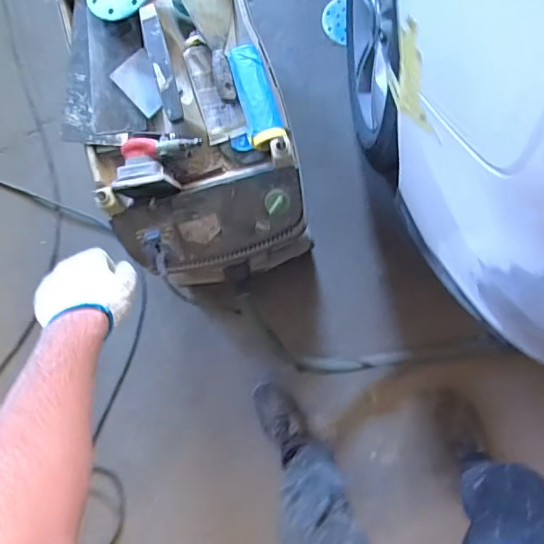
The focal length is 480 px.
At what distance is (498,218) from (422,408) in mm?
695

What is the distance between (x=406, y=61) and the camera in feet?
2.11

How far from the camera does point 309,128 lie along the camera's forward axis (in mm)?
1274

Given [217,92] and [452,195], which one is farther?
[217,92]

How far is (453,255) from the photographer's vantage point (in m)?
0.72

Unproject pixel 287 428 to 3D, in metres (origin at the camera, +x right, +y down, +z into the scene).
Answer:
(0.036, 0.364, 1.105)

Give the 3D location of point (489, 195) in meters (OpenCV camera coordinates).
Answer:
(0.259, -0.091, 0.568)

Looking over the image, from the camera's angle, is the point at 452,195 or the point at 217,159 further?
the point at 217,159

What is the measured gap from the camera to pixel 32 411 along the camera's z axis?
315 millimetres

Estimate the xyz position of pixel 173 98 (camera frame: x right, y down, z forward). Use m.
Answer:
(-0.154, -0.271, 0.745)

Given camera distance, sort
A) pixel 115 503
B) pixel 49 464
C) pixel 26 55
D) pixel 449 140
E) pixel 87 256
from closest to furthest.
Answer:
pixel 49 464 < pixel 87 256 < pixel 449 140 < pixel 115 503 < pixel 26 55

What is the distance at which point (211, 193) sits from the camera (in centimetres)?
78.1

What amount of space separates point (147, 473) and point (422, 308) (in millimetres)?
799

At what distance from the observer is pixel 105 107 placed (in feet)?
2.61

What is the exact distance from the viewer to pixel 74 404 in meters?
0.34

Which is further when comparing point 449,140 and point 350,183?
point 350,183

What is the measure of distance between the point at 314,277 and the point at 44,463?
3.054ft

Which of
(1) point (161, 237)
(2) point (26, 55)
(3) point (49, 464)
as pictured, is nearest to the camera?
(3) point (49, 464)

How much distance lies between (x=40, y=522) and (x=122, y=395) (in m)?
1.01

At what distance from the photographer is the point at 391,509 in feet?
3.64

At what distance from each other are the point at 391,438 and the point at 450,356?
243 mm

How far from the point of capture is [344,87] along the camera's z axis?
1.22 m

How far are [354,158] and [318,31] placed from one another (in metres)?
0.38
